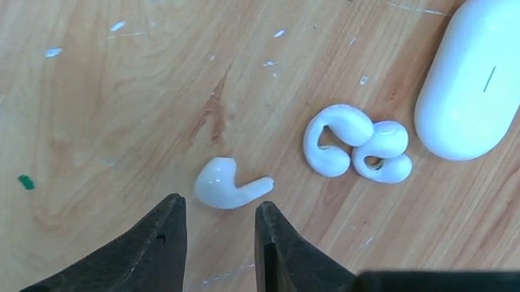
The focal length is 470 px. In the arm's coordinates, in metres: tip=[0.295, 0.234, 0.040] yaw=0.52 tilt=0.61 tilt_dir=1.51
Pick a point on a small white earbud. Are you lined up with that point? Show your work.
Small white earbud: pixel (348, 123)
Where the gripper would land, going straight down: (197, 180)
Gap right in the picture ≈ 0.054 m
Gap up in the picture ≈ 0.020 m
Picture right, in the arm's axes = (cos(yaw), sin(yaw)) = (cos(0.52), sin(0.52)) = (0.868, 0.497)
Picture up, in the arm's axes = (-sin(yaw), cos(yaw)) = (-0.497, 0.868)
Move = gap right × picture right + gap up × picture up = 0.054 × (0.868, 0.497) + 0.020 × (-0.497, 0.868) = (0.037, 0.044) m
Goal = tip + move = (0.295, 0.234) + (0.037, 0.044) = (0.332, 0.278) m
Distance to move = √(0.037² + 0.044²) = 0.057 m
Lined up (within 0.02 m)? 0.057 ≥ 0.02, so no
